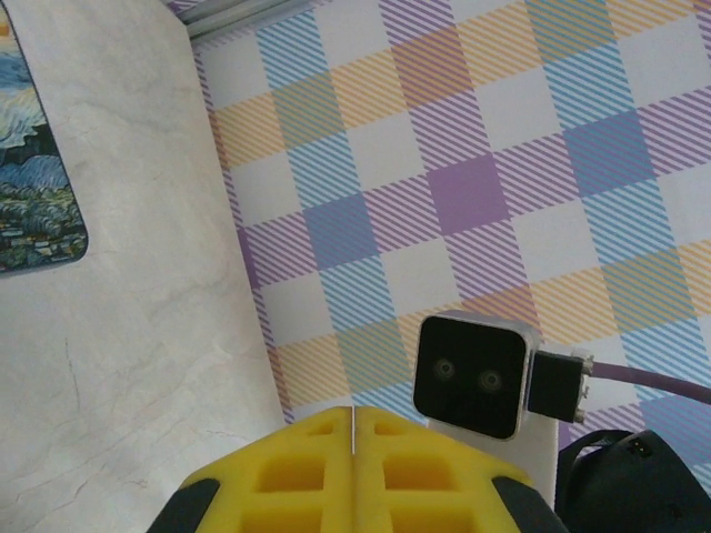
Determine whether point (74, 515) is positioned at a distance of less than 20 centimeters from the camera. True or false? false
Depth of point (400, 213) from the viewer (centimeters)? 58.6 centimeters
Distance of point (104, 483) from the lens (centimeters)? 26.6 centimeters
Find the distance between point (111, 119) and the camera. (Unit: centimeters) 36.8 centimeters
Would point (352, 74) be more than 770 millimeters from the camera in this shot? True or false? false
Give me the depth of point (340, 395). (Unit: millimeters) 606 millimeters
